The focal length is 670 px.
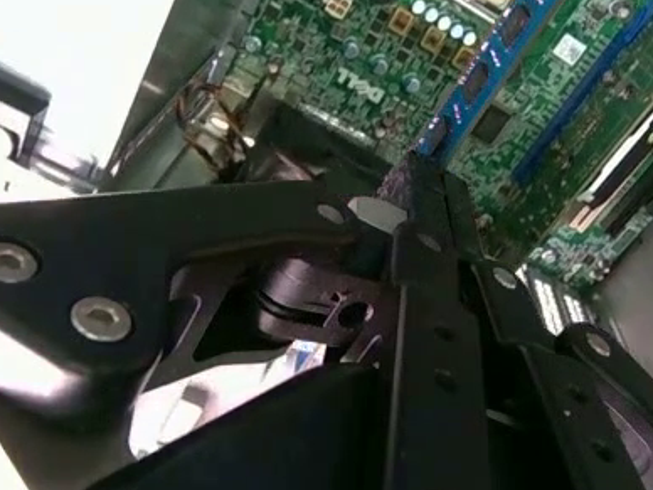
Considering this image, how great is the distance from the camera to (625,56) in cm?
30.0

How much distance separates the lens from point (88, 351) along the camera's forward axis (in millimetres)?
71

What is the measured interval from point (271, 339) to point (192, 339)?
0.016m

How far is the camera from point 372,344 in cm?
9.9

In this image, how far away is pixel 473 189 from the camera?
369 millimetres

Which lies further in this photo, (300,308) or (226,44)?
(226,44)

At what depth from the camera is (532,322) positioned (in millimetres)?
114

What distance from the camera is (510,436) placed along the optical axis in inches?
3.53

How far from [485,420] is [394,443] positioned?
0.59 inches

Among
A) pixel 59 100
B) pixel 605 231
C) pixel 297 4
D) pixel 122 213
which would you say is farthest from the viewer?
pixel 605 231

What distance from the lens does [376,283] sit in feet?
0.382

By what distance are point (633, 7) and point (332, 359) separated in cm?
27.7

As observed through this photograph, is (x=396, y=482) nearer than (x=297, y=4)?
Yes

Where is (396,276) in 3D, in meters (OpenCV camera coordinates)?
(0.012, 0.005, 0.109)

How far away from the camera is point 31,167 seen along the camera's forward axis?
8.55 inches

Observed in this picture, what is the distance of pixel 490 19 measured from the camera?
1.038 feet

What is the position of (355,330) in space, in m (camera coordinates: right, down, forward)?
(0.005, 0.015, 0.113)

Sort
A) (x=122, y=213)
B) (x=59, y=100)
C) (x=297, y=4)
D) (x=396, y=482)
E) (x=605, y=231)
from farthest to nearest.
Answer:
(x=605, y=231) → (x=297, y=4) → (x=59, y=100) → (x=122, y=213) → (x=396, y=482)

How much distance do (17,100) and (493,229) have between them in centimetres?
23.3

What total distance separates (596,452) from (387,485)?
3.5cm

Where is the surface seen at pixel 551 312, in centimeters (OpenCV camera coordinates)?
(12.2, 3.7, 35.4)

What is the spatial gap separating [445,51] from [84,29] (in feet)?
0.610
